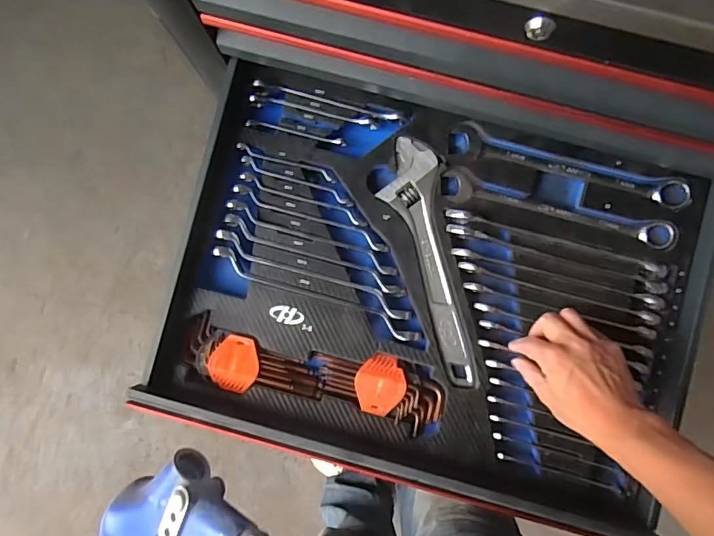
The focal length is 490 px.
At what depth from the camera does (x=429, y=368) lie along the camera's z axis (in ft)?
1.85

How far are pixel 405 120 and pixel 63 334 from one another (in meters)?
1.19

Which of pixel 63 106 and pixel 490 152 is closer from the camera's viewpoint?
pixel 490 152

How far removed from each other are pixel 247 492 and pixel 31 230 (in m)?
0.90

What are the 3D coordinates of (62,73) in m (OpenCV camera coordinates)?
(-0.801, -0.530, 1.316)

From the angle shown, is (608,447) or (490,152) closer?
(608,447)

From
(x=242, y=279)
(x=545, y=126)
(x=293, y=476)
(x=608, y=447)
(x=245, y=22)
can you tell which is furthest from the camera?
(x=293, y=476)

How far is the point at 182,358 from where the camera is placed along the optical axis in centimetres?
56.3

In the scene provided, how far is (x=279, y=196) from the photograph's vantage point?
0.57m

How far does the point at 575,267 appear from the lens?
0.56 metres

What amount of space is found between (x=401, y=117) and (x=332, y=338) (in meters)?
0.27

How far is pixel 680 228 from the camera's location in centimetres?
55.5

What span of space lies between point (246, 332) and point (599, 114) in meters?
0.43

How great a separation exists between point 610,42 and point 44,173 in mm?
1427

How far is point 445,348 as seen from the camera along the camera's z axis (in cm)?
56.2

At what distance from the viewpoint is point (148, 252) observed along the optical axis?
139.7 centimetres

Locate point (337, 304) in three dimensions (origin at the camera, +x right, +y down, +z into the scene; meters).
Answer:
(-0.022, 0.042, 0.563)

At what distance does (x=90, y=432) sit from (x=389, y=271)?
114.7 cm

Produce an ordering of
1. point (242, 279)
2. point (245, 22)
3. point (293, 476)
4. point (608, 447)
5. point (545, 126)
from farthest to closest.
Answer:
1. point (293, 476)
2. point (242, 279)
3. point (545, 126)
4. point (245, 22)
5. point (608, 447)

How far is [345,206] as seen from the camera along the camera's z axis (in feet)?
1.87

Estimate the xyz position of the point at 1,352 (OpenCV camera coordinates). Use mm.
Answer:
(-954, 226, 1291)

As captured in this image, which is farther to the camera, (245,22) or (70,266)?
(70,266)

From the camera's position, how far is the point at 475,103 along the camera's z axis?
0.51 m
